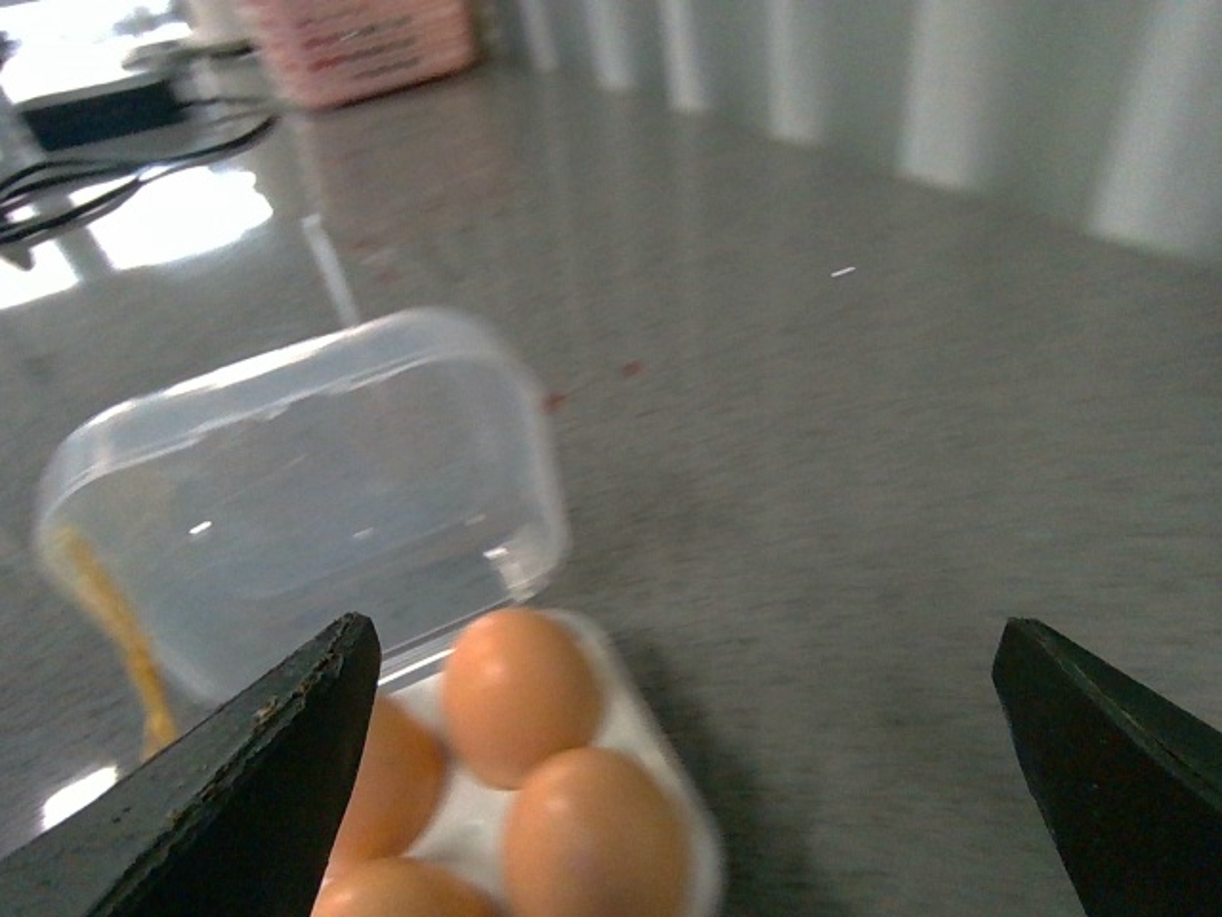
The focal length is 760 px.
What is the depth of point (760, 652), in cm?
24.3
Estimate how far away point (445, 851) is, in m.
0.178
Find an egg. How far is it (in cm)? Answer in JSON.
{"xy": [596, 835], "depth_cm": 14.8}
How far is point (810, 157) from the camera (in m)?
0.573
